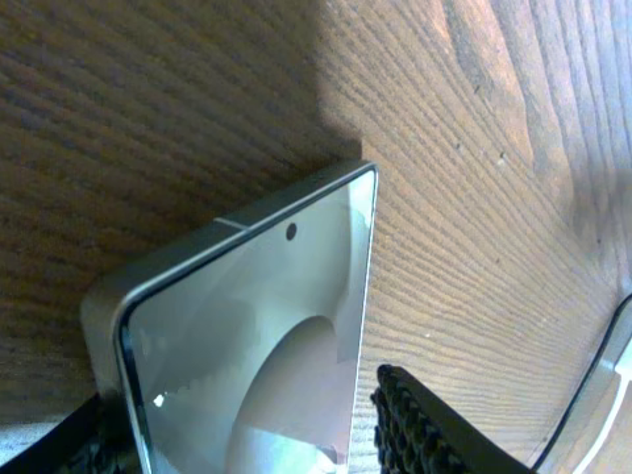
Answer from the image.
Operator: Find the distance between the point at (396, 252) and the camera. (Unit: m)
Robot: 0.146 metres
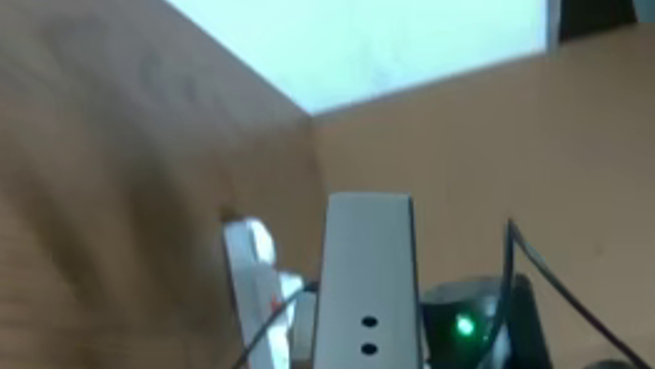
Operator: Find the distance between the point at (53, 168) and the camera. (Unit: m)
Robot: 0.518 metres
